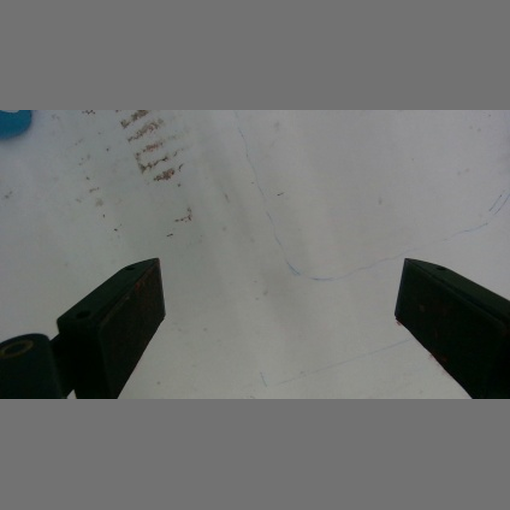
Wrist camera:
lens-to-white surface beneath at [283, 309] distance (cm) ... 23.0
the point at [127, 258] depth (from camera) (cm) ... 22.2
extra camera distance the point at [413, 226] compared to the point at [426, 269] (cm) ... 13.5
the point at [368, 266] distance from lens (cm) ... 22.3
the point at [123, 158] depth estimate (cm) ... 20.7
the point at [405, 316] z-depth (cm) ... 9.1
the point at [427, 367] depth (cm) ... 23.8
